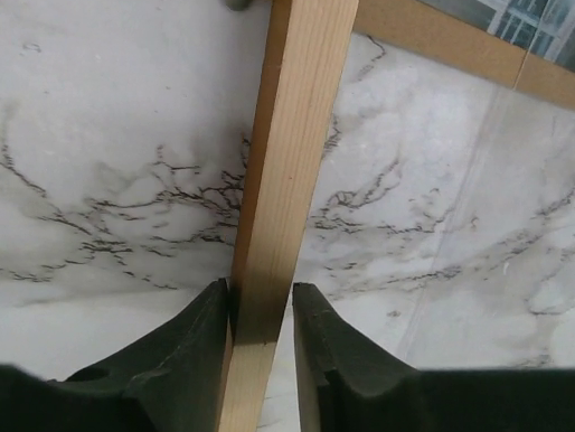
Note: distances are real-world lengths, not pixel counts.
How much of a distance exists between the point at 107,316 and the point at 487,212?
0.146 meters

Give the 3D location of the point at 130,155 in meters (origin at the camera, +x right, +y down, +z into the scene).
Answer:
(-0.046, -0.018, 0.128)

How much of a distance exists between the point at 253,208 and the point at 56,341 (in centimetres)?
9.3

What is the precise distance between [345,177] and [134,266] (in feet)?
0.251

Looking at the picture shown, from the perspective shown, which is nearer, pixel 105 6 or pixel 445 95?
pixel 105 6

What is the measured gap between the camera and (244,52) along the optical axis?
121 millimetres

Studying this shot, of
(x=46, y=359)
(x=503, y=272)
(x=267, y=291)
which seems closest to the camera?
(x=267, y=291)

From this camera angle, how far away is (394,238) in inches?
6.44

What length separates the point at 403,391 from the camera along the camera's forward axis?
0.039 metres

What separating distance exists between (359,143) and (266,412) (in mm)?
131

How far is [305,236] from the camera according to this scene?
155 mm

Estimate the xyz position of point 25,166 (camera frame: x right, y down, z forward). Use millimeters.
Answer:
(-74, -14, 123)

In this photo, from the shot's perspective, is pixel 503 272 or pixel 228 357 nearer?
pixel 228 357

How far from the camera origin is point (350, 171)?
14.6cm

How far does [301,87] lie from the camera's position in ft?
0.360

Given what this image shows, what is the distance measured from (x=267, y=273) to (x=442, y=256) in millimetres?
80

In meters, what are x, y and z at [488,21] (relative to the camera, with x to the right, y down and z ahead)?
(0.058, -0.056, 0.129)

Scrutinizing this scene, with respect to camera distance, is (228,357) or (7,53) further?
(228,357)

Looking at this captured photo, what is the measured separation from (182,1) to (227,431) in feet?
0.461

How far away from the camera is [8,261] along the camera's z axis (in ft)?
0.445

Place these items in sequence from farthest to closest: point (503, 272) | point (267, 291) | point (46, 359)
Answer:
point (503, 272) → point (46, 359) → point (267, 291)

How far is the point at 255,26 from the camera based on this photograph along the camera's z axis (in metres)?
0.119

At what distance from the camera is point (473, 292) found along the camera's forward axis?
18.8 cm
